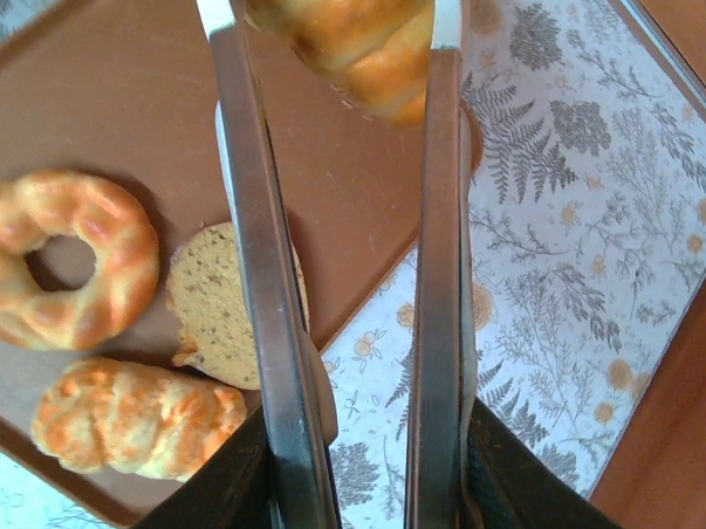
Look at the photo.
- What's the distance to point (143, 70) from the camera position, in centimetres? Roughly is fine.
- 29 centimetres.
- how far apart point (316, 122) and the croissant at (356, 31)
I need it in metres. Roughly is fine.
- About 0.22 metres.
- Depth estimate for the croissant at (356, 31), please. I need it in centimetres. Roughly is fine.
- Around 12 centimetres.
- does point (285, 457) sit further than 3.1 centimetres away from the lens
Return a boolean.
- true
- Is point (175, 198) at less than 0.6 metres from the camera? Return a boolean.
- true
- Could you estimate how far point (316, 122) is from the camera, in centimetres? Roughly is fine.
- About 33 centimetres from the camera.
